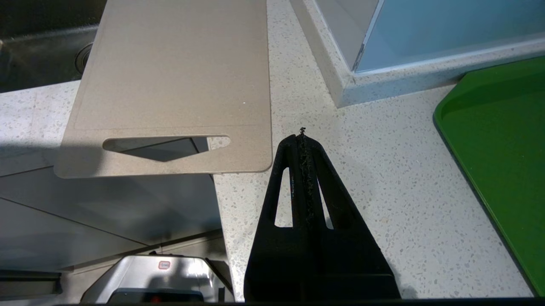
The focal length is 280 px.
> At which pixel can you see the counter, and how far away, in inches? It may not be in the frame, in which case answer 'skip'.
(382, 204), 12 inches
